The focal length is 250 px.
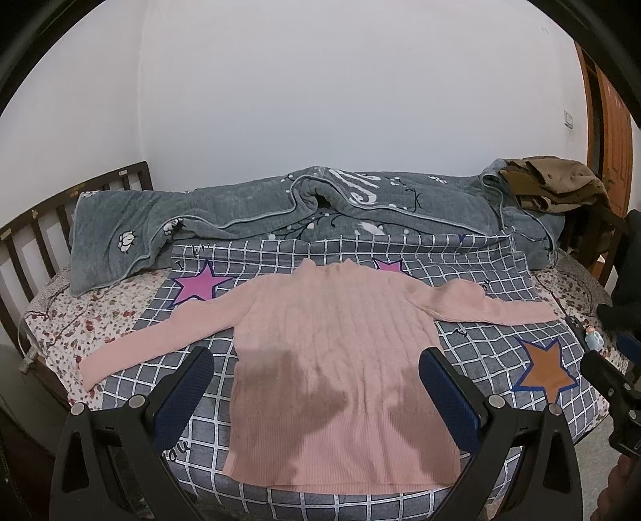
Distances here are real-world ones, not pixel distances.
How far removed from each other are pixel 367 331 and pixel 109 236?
2.629ft

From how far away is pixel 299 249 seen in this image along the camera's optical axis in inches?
25.13

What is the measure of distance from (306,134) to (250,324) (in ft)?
2.659

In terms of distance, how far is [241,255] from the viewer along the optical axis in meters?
0.618

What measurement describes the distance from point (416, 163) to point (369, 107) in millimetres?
302

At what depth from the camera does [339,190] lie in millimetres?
654

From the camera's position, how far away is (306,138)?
892 mm

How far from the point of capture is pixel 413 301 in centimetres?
49.2

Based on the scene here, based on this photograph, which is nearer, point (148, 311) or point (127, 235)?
point (148, 311)

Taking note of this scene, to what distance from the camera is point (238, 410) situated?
28.4 cm

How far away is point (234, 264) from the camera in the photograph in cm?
62.4

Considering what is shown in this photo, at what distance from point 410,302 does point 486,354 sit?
0.644ft

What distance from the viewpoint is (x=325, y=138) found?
88.5cm

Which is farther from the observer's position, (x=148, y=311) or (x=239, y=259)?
(x=239, y=259)

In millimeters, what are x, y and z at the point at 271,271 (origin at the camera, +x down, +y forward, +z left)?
(-17, 619, 114)

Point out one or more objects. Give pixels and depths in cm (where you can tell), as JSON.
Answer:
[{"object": "rumpled grey-blue quilted blanket", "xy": [248, 209], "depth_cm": 67.5}, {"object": "pink cable-knit sweater", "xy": [337, 353]}]

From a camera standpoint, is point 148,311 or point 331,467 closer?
point 331,467

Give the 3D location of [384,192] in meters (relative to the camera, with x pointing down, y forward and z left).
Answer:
(-0.268, 0.719, -0.213)
